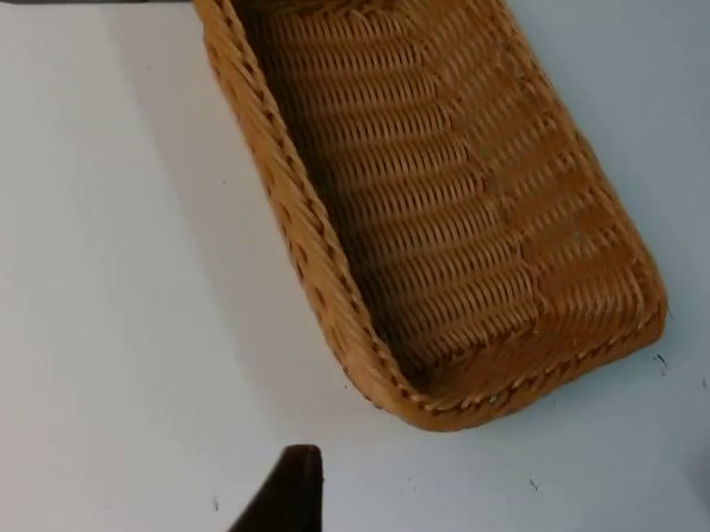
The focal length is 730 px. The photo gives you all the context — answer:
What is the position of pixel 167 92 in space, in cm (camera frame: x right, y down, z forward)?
(-10.6, -9.8, 42.0)

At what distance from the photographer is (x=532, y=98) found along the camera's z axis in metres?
0.45

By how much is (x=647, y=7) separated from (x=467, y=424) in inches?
21.12

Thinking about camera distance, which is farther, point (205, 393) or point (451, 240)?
point (451, 240)

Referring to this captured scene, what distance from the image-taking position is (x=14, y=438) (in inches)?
11.98

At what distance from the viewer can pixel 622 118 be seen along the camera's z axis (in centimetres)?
60.0

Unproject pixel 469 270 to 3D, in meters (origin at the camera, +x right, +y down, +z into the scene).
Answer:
(0.069, 0.003, 0.439)

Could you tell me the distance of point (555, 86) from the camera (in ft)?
1.90

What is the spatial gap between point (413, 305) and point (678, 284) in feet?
0.77

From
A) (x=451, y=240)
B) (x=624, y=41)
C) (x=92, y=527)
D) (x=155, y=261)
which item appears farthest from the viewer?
(x=624, y=41)

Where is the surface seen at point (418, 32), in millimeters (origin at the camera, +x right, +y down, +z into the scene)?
(43, -159, 507)

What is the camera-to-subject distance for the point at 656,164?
0.59 metres

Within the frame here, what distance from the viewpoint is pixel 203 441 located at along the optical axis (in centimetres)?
33.6

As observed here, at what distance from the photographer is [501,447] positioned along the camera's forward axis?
404 millimetres

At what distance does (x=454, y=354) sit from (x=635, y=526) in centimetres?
14.5

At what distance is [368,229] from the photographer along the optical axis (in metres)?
0.42

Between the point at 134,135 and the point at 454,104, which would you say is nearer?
the point at 134,135

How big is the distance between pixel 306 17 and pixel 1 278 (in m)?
0.25

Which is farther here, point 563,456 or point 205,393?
point 563,456

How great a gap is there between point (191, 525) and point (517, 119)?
30.5 cm

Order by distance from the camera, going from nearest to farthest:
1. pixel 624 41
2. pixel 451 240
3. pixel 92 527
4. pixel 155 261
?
pixel 92 527 → pixel 155 261 → pixel 451 240 → pixel 624 41

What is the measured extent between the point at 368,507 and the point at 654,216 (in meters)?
0.34

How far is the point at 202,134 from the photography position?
41.7 cm
